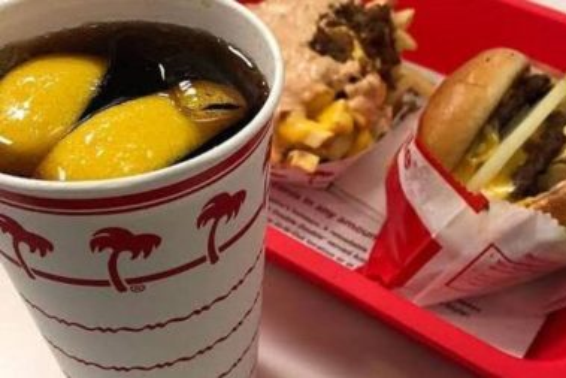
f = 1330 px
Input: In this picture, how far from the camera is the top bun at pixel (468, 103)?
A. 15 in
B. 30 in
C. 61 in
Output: B
